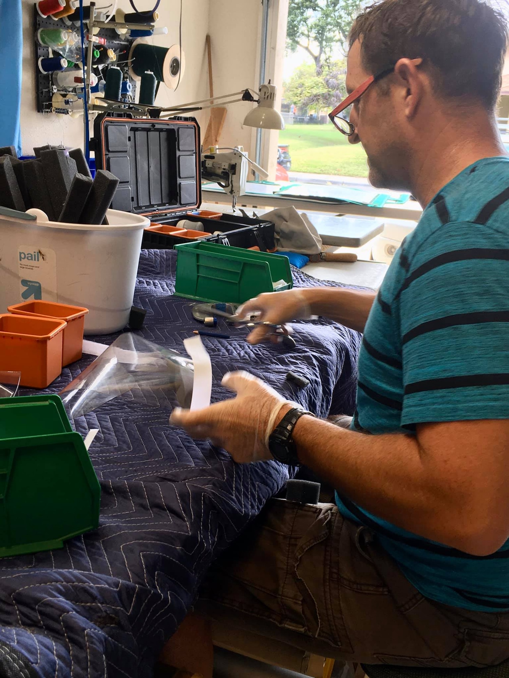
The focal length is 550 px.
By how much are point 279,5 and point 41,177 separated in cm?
347

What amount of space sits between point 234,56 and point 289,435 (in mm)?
3897

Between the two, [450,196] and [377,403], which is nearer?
[450,196]

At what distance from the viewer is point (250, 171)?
158 inches

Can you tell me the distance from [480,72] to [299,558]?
0.74 m

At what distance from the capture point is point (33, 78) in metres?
2.34

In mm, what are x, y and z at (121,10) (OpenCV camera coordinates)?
(-615, -1521, 2566)

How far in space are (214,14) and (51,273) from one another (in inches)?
144

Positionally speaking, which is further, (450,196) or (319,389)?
(319,389)

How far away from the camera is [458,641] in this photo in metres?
0.76

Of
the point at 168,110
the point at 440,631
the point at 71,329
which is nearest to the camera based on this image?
the point at 440,631

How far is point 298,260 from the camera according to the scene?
1.88m

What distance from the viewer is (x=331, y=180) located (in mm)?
4445

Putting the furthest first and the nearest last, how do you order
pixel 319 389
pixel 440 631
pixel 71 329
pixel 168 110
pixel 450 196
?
pixel 168 110, pixel 319 389, pixel 71 329, pixel 440 631, pixel 450 196

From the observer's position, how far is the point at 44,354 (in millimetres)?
837

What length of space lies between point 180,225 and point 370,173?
1103mm

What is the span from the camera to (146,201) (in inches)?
76.2

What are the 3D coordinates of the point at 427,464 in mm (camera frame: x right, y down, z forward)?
(183, 133, 586)

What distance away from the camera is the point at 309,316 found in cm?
129

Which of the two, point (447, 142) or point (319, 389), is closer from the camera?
point (447, 142)

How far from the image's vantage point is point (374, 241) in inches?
116

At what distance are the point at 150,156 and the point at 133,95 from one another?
1110mm

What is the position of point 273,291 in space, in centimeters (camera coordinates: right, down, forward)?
(4, -11, 131)
